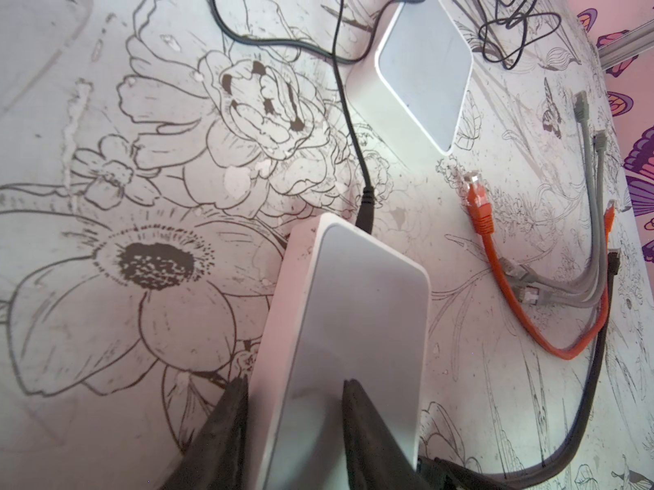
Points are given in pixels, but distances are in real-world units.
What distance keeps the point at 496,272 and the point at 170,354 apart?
221 millimetres

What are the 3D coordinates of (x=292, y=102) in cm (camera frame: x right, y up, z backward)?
(-1.7, 6.5, -13.1)

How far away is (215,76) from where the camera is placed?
0.11 meters

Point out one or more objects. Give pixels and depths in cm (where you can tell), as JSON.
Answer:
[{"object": "flower-printed table", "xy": [45, 127], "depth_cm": 7.2}, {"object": "orange cable", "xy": [482, 212]}, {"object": "switch", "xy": [346, 305]}, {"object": "black power lead", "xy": [363, 207], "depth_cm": 14.2}]

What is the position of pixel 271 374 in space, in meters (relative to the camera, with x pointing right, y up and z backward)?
(-0.018, -0.038, -0.087)

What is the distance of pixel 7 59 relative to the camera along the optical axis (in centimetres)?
6.9

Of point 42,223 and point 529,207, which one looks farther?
point 529,207

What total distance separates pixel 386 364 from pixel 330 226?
0.05m

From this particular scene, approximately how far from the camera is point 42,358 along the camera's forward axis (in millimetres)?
66

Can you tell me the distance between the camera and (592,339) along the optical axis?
314mm

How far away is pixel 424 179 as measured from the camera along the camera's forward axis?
7.41 inches

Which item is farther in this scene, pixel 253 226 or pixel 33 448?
pixel 253 226

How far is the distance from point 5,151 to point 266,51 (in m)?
0.10

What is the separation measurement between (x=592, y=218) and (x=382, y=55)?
1.357 ft

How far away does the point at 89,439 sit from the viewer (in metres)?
0.07

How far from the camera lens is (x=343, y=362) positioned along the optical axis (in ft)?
0.31

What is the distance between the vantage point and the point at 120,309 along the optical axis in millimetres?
79

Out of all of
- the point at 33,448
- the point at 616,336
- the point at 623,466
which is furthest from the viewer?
the point at 616,336
